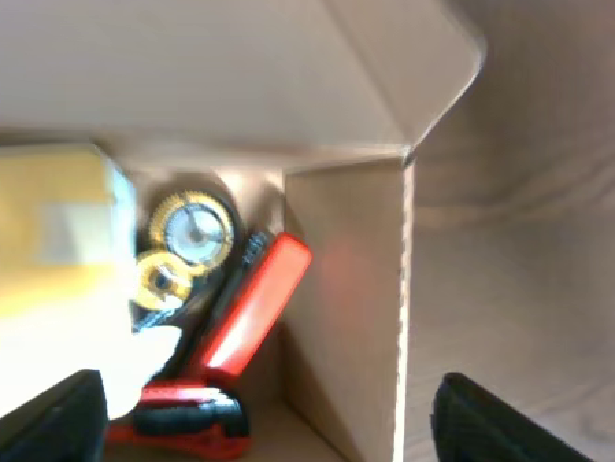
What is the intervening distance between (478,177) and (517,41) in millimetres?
100

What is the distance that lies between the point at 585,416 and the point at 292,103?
1.329ft

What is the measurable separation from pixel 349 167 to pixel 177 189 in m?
0.087

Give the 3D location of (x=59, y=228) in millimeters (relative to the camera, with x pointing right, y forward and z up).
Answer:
(-65, 111, 1)

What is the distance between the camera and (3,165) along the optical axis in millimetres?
105

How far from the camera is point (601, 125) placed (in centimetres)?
37.8

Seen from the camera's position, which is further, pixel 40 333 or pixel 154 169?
pixel 154 169

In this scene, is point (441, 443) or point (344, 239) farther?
point (344, 239)

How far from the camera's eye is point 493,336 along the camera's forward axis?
338mm

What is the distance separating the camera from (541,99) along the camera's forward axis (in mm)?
342

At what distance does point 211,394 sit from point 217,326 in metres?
0.029

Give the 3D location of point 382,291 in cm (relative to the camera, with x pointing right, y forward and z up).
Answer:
(2.8, 16.9, -2.3)

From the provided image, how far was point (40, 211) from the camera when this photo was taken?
4.29 inches

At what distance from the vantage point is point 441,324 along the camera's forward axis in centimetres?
31.3

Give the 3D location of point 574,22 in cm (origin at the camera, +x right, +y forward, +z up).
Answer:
(19.9, 35.3, 15.7)

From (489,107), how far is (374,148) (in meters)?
0.196

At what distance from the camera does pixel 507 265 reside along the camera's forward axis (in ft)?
1.113

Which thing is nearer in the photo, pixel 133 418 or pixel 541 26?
pixel 133 418

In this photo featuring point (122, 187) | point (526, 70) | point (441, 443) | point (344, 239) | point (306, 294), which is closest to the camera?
point (441, 443)

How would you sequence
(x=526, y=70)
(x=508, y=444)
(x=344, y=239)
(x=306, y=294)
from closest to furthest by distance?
(x=508, y=444) → (x=344, y=239) → (x=306, y=294) → (x=526, y=70)

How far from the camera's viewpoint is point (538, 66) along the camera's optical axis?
338 mm

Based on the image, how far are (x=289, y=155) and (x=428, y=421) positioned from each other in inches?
9.04

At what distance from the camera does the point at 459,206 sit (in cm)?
31.2
